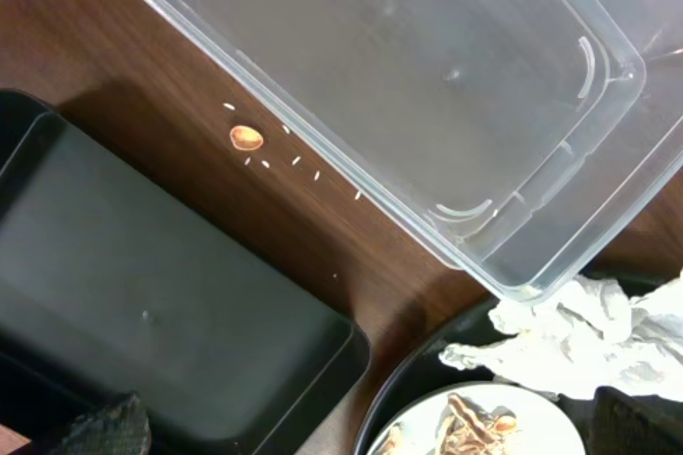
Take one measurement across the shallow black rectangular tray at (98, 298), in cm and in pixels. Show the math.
True span ≈ 18.0 cm
Opposite edges: (28, 436), (189, 208)
Apparent span = sqrt((189 - 28)^2 + (436 - 208)^2) = 279 px
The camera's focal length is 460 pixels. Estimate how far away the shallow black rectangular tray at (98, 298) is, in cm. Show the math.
Distance = focal length * true span / apparent span = 460 * 18.0 / 279 = 29.7 cm
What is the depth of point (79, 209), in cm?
29.6
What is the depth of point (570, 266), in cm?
23.2
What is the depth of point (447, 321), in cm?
32.3
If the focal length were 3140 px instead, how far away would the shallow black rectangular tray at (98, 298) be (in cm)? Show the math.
Distance = focal length * true span / apparent span = 3140 * 18.0 / 279 = 202.6 cm
